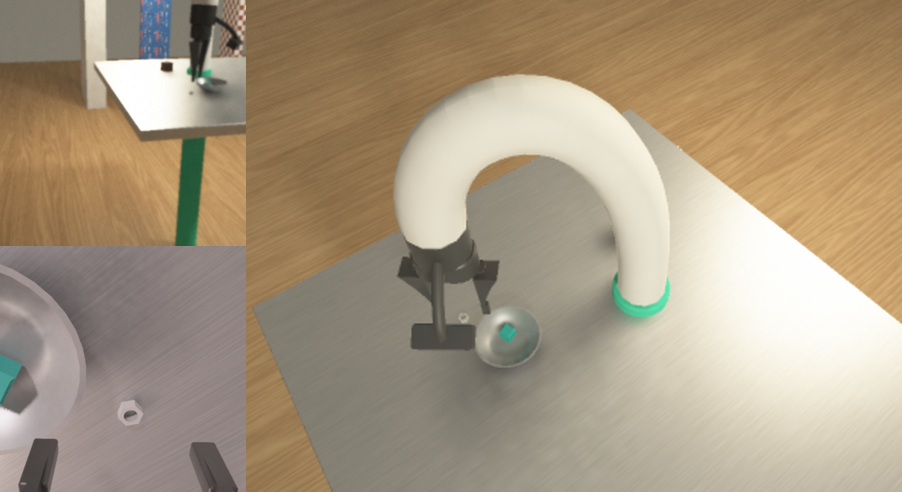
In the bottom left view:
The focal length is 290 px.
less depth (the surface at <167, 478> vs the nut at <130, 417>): The nut at <130, 417>
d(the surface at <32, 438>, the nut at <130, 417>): 2.3 inches
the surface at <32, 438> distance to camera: 5.7 inches
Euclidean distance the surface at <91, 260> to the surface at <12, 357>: 2.5 inches
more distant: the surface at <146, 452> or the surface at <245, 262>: The surface at <146, 452>
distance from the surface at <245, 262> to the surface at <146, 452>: 4.9 inches
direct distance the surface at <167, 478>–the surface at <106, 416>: 2.7 inches
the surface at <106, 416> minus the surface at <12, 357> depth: 1.1 inches
